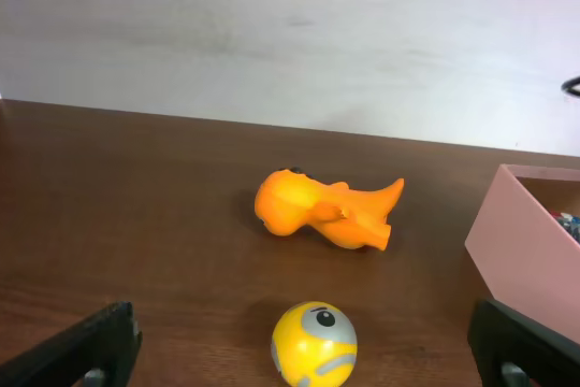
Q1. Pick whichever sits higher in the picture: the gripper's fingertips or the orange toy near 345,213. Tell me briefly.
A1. In the picture, the orange toy near 345,213 appears higher than the gripper's fingertips.

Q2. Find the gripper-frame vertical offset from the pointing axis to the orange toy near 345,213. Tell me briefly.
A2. It's 8.4 centimetres down.

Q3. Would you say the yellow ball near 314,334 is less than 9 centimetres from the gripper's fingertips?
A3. no

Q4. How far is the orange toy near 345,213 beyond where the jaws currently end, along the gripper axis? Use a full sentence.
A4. The orange toy near 345,213 lies ahead of the gripper tips, along the gripper axis, by 20.9 centimetres.

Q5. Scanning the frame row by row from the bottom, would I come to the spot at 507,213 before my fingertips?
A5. No.

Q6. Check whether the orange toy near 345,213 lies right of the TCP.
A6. yes

